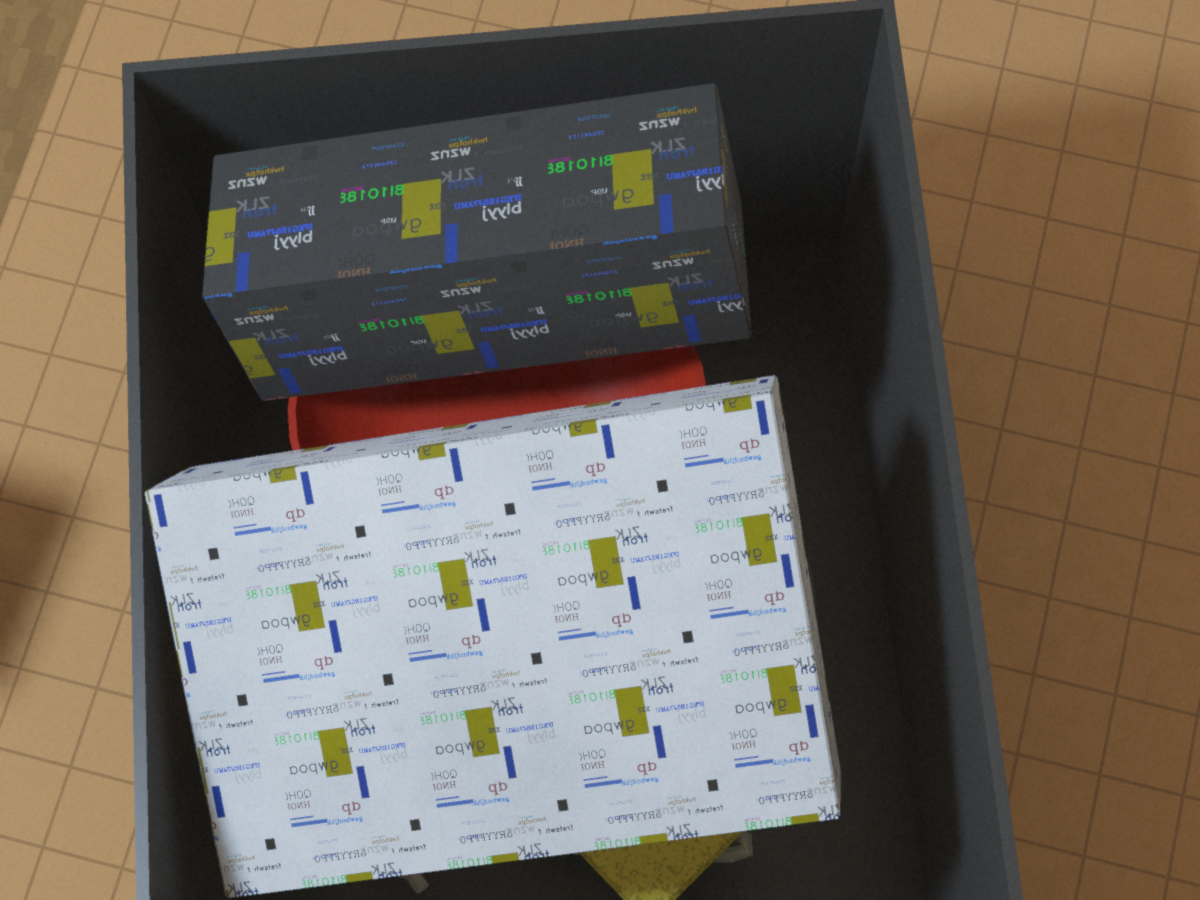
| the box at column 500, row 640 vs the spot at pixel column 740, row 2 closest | box at column 500, row 640 |
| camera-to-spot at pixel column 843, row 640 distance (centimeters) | 101.5 |
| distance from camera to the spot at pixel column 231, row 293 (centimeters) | 83.5 |
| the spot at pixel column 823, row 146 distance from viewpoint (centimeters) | 98.3 |
